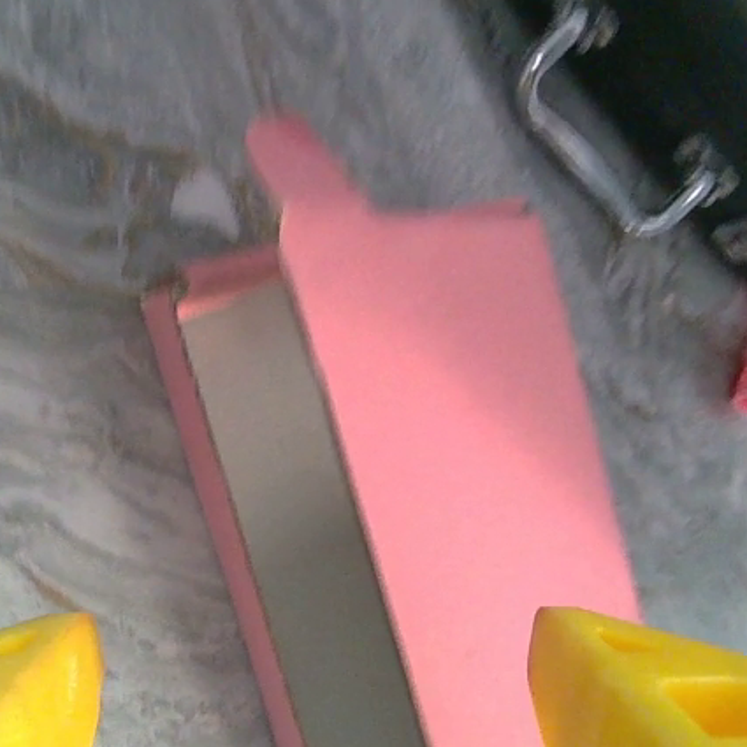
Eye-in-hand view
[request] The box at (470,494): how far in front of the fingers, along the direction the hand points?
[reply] It's 8.7 centimeters.
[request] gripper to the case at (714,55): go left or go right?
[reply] Going by the photo, right.
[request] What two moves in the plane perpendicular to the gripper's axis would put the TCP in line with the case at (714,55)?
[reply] Shift 15.2 centimeters right and 7.5 centimeters up.
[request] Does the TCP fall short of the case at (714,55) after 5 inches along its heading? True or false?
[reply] True.
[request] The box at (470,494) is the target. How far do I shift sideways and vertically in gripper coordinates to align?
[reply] Move the gripper 4.3 centimeters right and 3.4 centimeters down.
